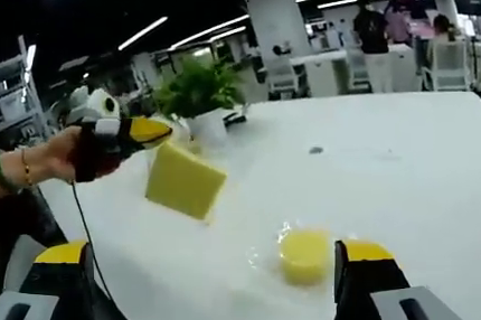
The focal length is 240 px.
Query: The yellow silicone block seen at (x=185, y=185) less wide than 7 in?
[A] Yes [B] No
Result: [A]
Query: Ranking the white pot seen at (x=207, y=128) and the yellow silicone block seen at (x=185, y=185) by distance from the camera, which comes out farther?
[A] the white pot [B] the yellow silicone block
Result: [A]
